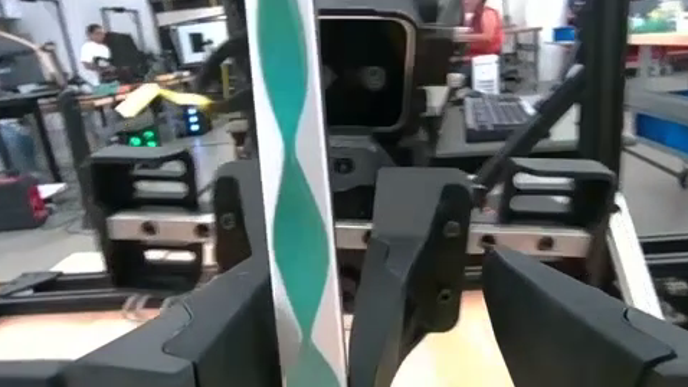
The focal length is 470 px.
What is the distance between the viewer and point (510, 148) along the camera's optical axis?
1.744ft

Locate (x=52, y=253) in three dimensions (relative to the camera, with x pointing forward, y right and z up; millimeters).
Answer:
(3161, -1979, -410)

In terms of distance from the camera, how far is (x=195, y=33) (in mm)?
4849

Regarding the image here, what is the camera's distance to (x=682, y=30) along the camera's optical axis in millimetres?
2143

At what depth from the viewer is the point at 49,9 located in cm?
450.6

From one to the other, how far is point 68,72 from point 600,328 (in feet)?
17.374

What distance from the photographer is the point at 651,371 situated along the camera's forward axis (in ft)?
0.188

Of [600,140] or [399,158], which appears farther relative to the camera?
[600,140]

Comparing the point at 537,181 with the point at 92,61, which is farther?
the point at 92,61

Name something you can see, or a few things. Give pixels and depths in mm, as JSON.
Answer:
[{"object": "green-handled utensil", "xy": [294, 216], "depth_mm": 76}]

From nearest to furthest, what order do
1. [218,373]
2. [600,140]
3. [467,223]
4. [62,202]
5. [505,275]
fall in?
1. [218,373]
2. [505,275]
3. [467,223]
4. [600,140]
5. [62,202]

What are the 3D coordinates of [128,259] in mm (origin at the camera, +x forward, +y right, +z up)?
(175, -81, -25)

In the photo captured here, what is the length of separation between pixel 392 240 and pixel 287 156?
0.064 meters

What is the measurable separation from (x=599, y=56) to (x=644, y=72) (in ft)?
10.558

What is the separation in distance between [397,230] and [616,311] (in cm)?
6.8

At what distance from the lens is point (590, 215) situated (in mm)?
154

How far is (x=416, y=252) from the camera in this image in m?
0.129

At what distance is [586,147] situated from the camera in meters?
0.519
